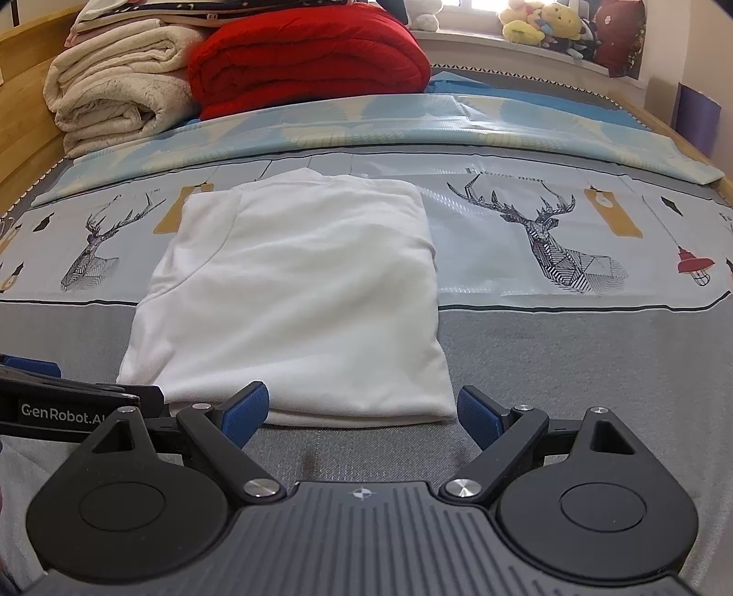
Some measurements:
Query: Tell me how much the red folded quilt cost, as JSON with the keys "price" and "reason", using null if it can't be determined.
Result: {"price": null, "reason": "The photo doesn't show what the quilt cost."}
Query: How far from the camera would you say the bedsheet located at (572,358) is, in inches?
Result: around 9.8 in
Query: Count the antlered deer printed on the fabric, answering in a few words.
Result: Two deer
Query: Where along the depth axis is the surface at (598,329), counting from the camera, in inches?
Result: around 10.5 in
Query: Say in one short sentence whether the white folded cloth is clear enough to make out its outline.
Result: Yes, the white cloth is well lit and its outline is clear.
